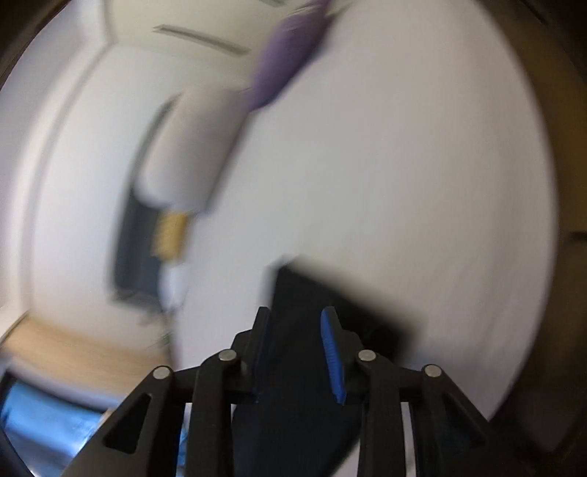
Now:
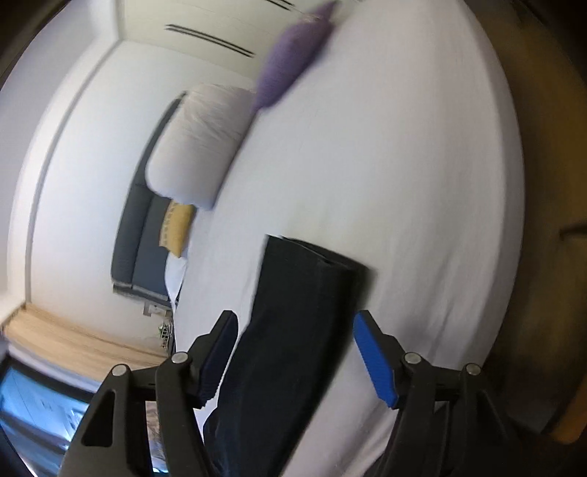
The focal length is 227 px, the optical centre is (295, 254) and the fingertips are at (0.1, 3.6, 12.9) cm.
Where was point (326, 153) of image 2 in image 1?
[334, 160]
